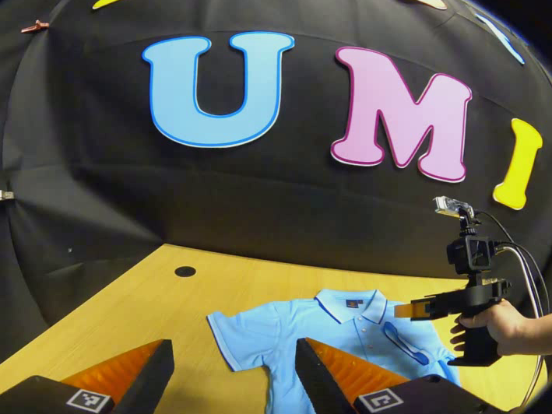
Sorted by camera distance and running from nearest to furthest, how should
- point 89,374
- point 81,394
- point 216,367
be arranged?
1. point 81,394
2. point 89,374
3. point 216,367

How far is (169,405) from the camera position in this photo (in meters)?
0.189

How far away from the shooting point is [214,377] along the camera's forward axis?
255mm

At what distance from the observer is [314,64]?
441 mm

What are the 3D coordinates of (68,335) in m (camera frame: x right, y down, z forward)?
(-0.337, 0.238, 0.249)

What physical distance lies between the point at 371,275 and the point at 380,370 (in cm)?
55.8

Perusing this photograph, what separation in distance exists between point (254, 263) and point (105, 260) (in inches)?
17.82

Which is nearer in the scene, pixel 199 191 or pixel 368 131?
pixel 368 131

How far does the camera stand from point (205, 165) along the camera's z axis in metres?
0.534

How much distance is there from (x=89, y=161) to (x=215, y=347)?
0.607 metres

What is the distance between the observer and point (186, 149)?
0.516m

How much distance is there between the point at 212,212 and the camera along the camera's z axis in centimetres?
58.9

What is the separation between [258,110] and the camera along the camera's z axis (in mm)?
476

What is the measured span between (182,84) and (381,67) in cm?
43.2

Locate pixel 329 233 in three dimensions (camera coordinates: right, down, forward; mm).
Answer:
(131, 69, 589)

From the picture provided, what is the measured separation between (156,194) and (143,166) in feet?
0.296

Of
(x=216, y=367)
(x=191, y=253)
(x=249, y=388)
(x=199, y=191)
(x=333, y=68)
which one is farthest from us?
(x=191, y=253)

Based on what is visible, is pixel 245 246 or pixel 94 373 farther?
pixel 245 246

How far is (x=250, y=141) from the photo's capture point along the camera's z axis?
506mm

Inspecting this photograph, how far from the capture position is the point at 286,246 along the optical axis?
619 millimetres

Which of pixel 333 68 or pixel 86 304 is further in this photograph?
pixel 333 68

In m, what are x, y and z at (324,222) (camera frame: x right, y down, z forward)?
(0.114, 0.041, 0.578)

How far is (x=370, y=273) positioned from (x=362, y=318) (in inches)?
7.92
